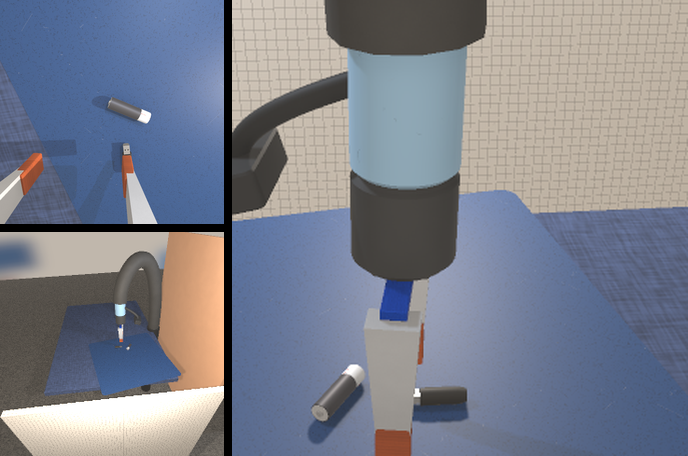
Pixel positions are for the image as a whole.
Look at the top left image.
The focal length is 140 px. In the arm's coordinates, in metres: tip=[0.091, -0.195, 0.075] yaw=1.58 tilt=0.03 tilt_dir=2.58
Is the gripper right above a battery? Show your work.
Battery: pixel (129, 110)
Where the gripper would land: (88, 144)
Offset right in the picture ~ 0.049 m
Offset up in the picture ~ 0.051 m
Picture right, in the arm's axes = (cos(yaw), sin(yaw)) = (cos(1.58), sin(1.58)) = (-0.009, 1.000)
Picture up, in the arm's axes = (-sin(yaw), cos(yaw)) = (-1.000, -0.009)
Move = offset right * picture right + offset up * picture up = 0.049 * (-0.009, 1.000) + 0.051 * (-1.000, -0.009) = (-0.051, 0.049) m
Goal = tip + move = (0.091, -0.195) + (-0.051, 0.049) = (0.040, -0.146) m
Length of the move = sqrt((-0.051)**2 + 0.049**2) = 0.071 m
Lined up (within 0.02 m)? 0.071 >= 0.02, so no
